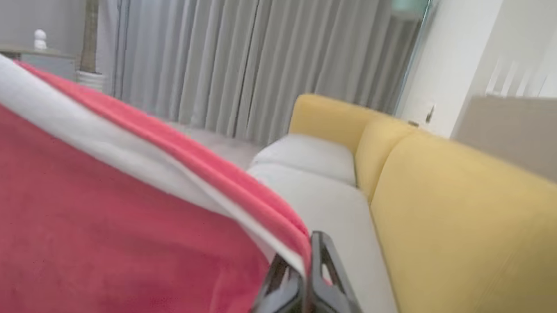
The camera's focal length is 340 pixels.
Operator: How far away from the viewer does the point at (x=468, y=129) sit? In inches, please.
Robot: Somewhere near 60.7 inches.
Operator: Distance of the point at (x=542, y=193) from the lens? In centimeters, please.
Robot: 53.5 centimeters.
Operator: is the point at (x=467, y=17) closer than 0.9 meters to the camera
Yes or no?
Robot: no
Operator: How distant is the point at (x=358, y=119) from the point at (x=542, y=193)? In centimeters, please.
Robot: ~227.8 centimeters
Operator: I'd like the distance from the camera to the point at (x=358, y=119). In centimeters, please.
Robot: The camera is 277.9 centimeters from the point at (x=358, y=119).
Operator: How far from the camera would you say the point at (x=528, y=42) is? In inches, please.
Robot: The depth is 61.7 inches.
